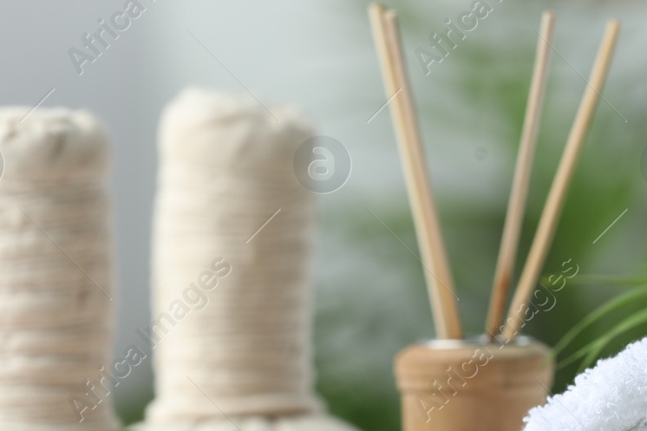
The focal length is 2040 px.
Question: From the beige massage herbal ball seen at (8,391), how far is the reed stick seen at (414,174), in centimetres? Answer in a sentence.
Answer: I get 13.6 centimetres.

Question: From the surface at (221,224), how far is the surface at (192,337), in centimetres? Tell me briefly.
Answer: ~3.8 centimetres

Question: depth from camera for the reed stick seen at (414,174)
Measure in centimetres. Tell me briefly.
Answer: About 61.2 centimetres from the camera.

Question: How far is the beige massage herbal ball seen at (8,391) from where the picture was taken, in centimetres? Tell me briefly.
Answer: Approximately 60.3 centimetres.

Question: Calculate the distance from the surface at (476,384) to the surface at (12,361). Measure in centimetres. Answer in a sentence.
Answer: My estimate is 13.8 centimetres.

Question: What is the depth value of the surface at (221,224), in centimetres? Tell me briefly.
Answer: Somewhere near 65.5 centimetres.

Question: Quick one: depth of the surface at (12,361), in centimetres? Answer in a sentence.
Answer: Its depth is about 60.3 centimetres.

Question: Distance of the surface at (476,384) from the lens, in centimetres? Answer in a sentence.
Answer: The surface at (476,384) sits about 59.1 centimetres away.

